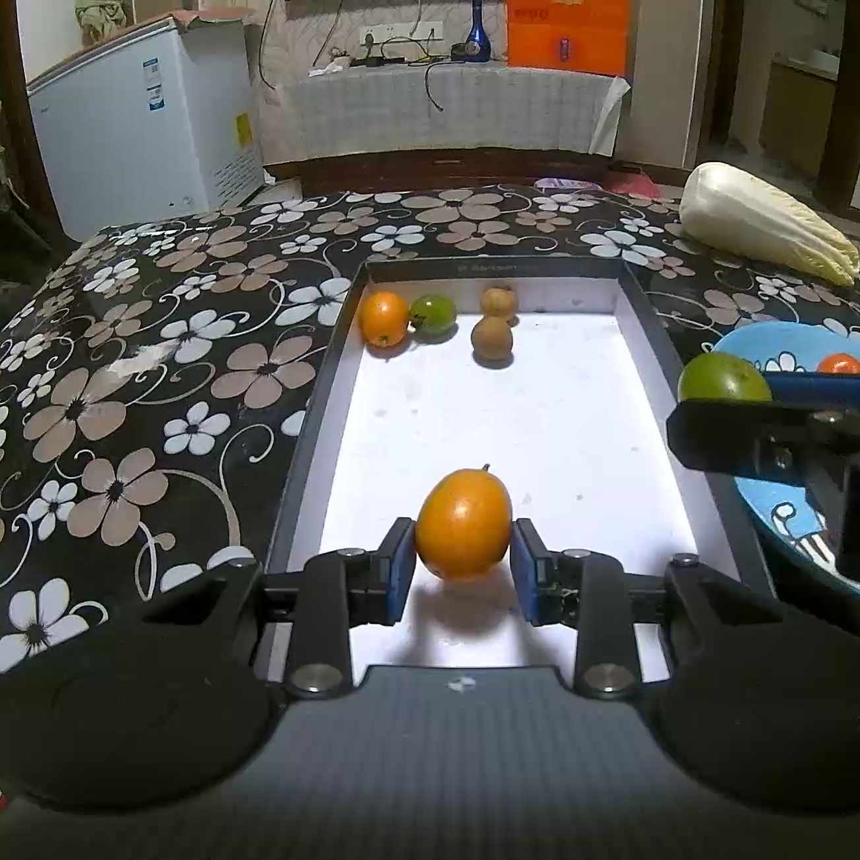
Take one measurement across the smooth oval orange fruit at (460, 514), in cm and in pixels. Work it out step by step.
Real size: about 3.4 cm
Edge pixels: (454, 471), (471, 578)
Size in pixels = sqrt((471 - 454)^2 + (578 - 471)^2) = 108 px
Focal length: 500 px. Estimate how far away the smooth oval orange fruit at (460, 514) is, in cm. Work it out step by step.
Depth = focal length * real size / size in pixels = 500 * 3.4 / 108 = 15.7 cm
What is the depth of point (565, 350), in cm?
30.2
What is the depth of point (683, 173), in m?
1.913
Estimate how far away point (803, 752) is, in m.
0.037
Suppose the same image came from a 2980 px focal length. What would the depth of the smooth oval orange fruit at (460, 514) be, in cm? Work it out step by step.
Depth = focal length * real size / size in pixels = 2980 * 3.4 / 108 = 93.8 cm
